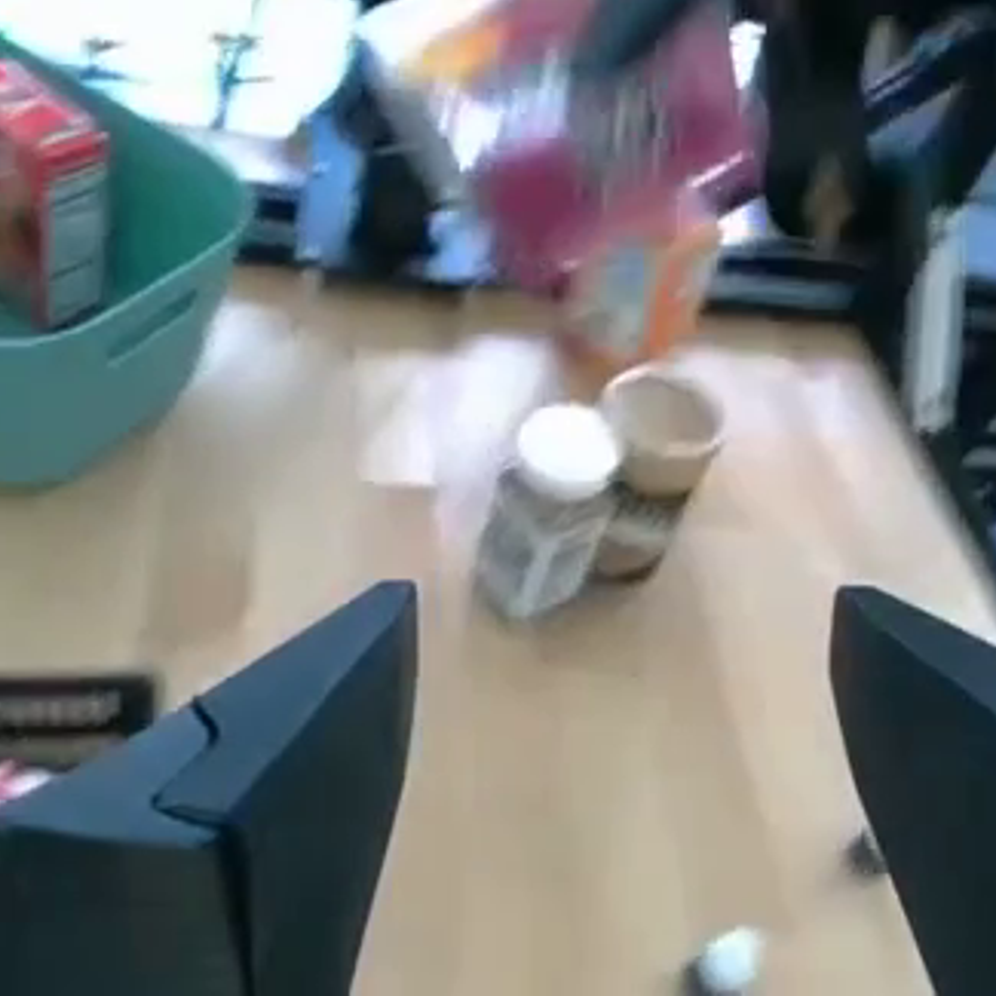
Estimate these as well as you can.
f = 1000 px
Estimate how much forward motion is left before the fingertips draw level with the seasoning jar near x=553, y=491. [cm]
30.4 cm
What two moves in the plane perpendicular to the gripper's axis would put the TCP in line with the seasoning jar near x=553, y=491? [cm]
left: 0.1 cm, down: 10.7 cm
